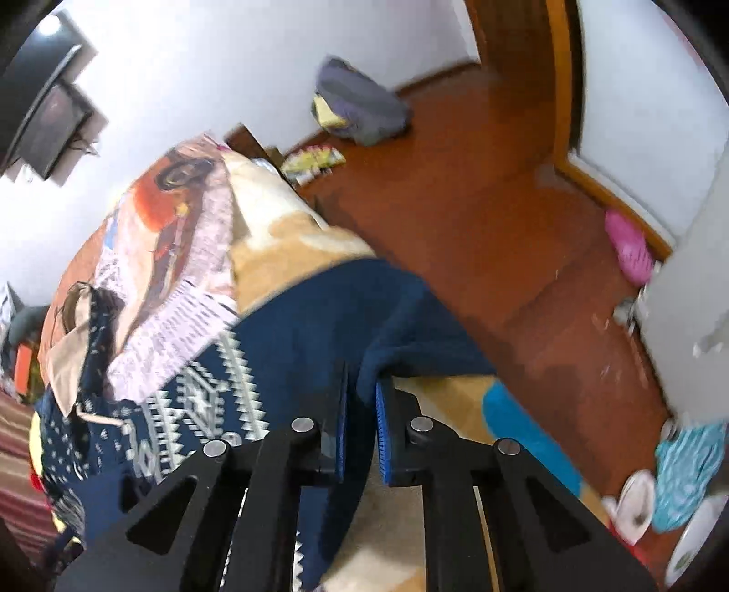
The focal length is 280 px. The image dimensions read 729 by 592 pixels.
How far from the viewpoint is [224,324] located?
17.5 centimetres

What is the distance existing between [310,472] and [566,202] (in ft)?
3.025

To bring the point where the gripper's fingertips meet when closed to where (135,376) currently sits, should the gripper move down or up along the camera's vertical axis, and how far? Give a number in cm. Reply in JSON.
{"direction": "down", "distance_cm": 3.4}

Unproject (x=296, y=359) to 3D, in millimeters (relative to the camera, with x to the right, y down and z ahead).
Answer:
(-31, 31, 145)

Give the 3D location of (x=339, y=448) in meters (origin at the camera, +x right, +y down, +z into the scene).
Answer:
(-0.005, 0.041, 0.070)

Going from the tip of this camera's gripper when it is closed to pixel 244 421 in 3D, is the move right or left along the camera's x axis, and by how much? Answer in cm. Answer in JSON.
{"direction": "left", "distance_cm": 5.8}

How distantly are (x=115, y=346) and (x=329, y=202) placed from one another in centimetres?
89.0

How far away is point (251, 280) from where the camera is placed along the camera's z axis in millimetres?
196

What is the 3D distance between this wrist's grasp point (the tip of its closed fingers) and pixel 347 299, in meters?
0.053

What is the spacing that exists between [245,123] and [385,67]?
770 millimetres

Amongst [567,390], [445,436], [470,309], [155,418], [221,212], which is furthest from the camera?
[470,309]

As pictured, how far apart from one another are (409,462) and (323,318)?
10.5 centimetres

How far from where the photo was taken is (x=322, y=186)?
1.074 metres

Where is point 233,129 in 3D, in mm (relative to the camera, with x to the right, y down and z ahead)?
(-563, -794, 1025)

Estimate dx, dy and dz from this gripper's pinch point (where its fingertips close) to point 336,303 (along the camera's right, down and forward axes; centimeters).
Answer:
(-1.2, -3.5, 3.5)

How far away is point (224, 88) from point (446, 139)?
3.206 feet

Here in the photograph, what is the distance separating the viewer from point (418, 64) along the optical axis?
111.0cm

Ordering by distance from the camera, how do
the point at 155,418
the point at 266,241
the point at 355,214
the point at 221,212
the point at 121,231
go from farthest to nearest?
1. the point at 355,214
2. the point at 121,231
3. the point at 221,212
4. the point at 266,241
5. the point at 155,418

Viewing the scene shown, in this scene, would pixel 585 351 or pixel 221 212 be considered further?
pixel 585 351

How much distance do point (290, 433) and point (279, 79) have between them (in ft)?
4.587

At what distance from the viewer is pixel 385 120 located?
99.7 centimetres

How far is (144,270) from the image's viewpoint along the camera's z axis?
0.355 metres

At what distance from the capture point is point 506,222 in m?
0.687

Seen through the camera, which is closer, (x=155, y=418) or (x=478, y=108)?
(x=155, y=418)

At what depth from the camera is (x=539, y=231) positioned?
635 mm

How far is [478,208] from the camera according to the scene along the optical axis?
2.447 ft

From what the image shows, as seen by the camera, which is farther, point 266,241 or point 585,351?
point 585,351
